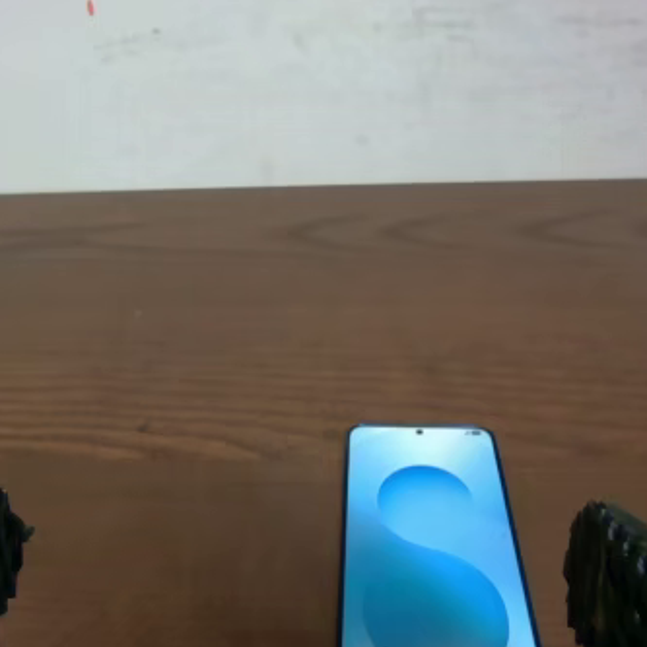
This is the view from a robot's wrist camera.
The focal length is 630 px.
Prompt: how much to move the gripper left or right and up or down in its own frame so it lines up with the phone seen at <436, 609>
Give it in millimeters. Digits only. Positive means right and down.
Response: +57, +139

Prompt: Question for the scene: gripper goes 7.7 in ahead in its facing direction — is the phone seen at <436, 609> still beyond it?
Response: No.

